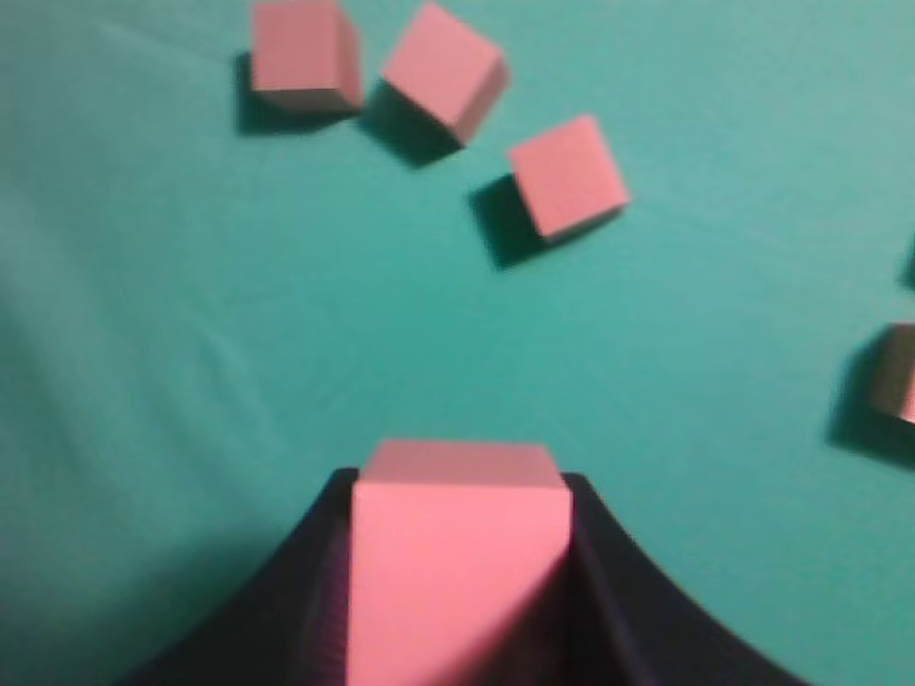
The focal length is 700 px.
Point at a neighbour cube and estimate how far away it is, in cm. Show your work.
Location: (566, 175)
Edge pixels: (547, 132), (588, 225)
Apparent size = √((588 − 547)² + (225 − 132)²) = 102 px
Physical size ≈ 3.3 cm
Depth = focal length × physical size / apparent size = 700 × 3.3 / 102 = 22.6 cm
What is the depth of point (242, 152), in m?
0.278
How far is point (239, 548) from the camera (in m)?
0.279
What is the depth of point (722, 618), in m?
0.249
